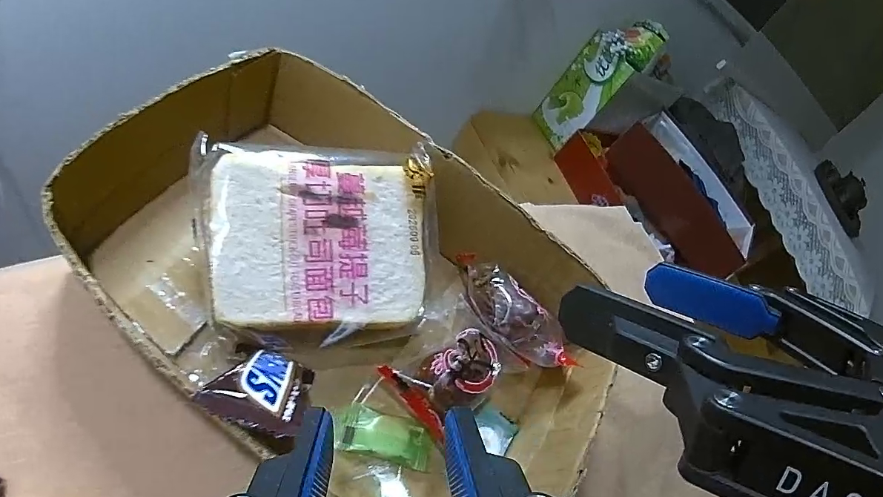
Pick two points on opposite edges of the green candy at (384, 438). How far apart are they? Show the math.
Actual size ~ 2.2 cm
Endpoints: (379, 459), (390, 415)
Size in the image = sqrt((390 - 379)**2 + (459 - 415)**2) = 45 px
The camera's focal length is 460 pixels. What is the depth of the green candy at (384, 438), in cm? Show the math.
Depth = focal length * actual size / size in the image = 460 * 2.2 / 45 = 22.5 cm
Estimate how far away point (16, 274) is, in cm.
18.6
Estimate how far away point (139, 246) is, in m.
0.21
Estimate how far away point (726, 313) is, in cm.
13.7
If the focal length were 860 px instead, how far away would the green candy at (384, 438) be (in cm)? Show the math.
Depth = focal length * actual size / size in the image = 860 * 2.2 / 45 = 42.0 cm
